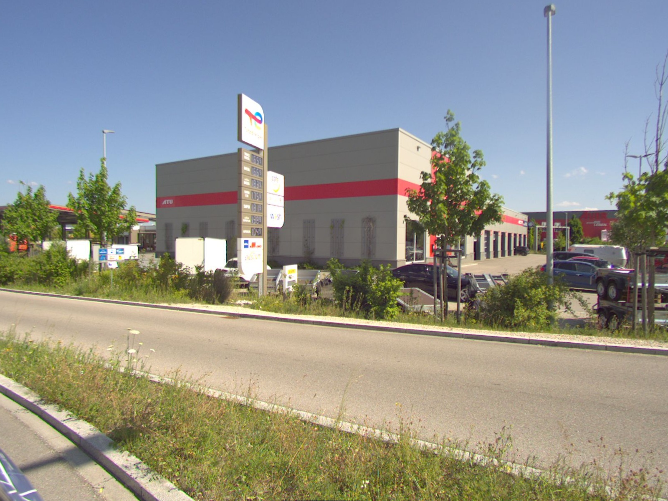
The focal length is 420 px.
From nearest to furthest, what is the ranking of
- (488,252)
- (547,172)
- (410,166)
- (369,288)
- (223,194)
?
1. (547,172)
2. (369,288)
3. (410,166)
4. (223,194)
5. (488,252)

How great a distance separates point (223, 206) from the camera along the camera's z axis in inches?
1363

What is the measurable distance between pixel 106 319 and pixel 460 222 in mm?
9361

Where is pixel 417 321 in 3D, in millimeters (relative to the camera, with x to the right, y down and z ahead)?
(1991, 1644, 10031)

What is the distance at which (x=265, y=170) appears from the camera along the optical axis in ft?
45.1

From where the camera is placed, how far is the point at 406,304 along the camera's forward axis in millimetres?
11757

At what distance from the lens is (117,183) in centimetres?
1764

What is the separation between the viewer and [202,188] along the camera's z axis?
36007 millimetres

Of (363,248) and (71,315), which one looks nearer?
(71,315)

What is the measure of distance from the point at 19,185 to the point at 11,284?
5.38 m

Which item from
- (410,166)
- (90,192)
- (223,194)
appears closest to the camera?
(90,192)

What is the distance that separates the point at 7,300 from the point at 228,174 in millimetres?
21185

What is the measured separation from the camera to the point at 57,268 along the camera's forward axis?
18.3 m

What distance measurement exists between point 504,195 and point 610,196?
2.16m

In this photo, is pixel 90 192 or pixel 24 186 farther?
pixel 24 186

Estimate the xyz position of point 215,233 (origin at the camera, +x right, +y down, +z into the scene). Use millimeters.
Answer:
(-10043, -1401, 35162)

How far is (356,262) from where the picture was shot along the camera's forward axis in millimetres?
27813

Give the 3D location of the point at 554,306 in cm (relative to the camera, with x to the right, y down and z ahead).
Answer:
(532, 130, 1018)

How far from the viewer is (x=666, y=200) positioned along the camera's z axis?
8.52 m

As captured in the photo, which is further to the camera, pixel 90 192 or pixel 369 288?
pixel 90 192

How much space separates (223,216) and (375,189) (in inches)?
563

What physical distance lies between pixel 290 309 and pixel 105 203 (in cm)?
1143

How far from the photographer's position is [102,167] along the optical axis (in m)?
18.2
